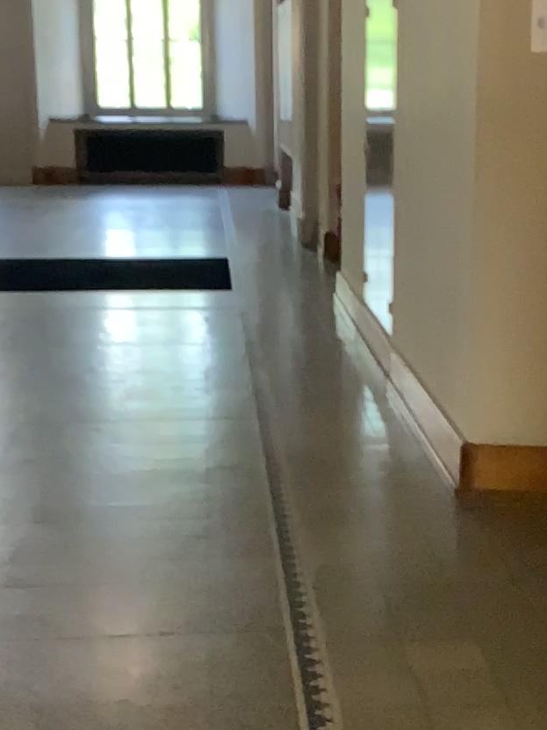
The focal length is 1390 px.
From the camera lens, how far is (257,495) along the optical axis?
4868mm

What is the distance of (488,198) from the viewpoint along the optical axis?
4601mm

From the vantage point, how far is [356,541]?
4380mm

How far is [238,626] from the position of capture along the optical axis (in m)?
3.72

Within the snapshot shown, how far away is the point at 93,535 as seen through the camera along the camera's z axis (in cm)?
448

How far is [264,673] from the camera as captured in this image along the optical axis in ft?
11.2

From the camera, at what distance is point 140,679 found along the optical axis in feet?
11.2

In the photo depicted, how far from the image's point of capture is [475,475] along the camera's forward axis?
4.85m

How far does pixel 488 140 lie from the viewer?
4.56m
